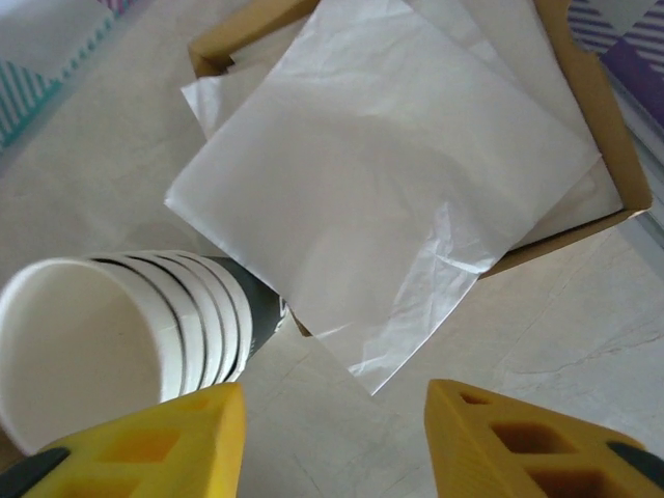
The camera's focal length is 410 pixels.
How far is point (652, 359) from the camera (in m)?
0.265
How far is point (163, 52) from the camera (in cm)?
34.3
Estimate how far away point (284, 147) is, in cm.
28.1
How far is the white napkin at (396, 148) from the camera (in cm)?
25.8
